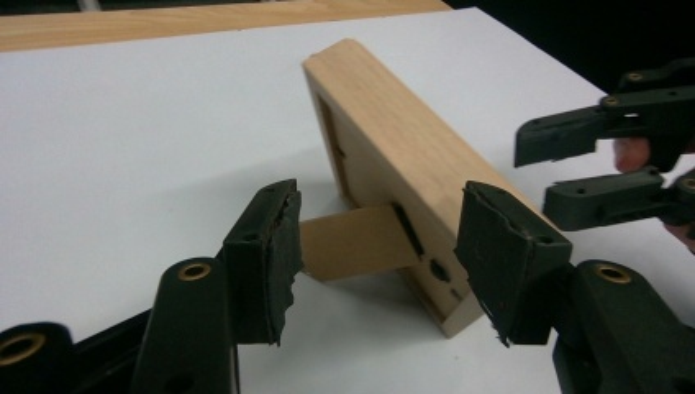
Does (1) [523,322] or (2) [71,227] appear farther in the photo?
(2) [71,227]

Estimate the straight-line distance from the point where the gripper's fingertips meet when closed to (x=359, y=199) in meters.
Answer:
0.112

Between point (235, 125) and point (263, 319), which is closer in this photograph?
point (263, 319)

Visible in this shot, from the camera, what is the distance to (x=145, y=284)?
18.6 centimetres

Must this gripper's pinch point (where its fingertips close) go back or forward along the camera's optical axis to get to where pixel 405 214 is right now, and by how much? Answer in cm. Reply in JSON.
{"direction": "forward", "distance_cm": 5.2}

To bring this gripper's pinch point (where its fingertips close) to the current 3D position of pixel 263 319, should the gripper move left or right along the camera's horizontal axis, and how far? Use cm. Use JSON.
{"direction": "left", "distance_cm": 2.8}

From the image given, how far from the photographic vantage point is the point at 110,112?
0.834 ft

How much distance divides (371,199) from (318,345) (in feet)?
0.274

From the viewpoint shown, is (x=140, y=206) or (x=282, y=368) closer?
(x=282, y=368)

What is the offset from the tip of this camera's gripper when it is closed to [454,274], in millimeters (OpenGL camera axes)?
(35, -26, -36)

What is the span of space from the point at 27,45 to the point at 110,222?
0.227 metres

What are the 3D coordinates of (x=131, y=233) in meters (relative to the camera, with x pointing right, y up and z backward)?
(-0.122, -0.021, -0.201)

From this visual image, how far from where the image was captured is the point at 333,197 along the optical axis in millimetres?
251

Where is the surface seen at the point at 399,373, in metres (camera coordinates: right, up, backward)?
(0.028, -0.093, -0.186)

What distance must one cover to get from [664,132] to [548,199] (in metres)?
0.072

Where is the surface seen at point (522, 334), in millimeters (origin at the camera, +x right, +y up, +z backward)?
(38, -30, -76)

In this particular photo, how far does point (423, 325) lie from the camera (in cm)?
20.6

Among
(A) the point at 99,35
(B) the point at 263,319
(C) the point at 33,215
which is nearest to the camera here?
(B) the point at 263,319

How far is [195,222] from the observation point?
0.215 metres

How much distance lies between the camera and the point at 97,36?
334 millimetres

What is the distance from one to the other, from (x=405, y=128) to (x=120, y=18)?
37.4 cm

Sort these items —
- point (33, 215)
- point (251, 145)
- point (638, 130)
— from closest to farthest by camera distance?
point (638, 130), point (33, 215), point (251, 145)

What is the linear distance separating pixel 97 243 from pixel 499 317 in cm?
20.5

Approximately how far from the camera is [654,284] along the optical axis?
26.9cm

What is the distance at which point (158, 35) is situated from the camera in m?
0.357

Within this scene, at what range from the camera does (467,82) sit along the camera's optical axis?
0.398 m

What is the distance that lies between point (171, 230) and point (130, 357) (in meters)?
0.161
